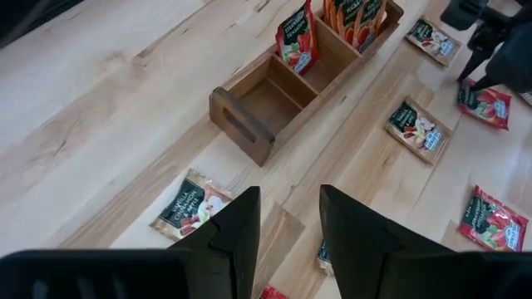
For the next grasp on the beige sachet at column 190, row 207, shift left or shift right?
left
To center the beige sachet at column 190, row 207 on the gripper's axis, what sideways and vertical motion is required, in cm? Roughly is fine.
left by 8 / down by 8
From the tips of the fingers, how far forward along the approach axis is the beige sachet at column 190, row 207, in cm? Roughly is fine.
12
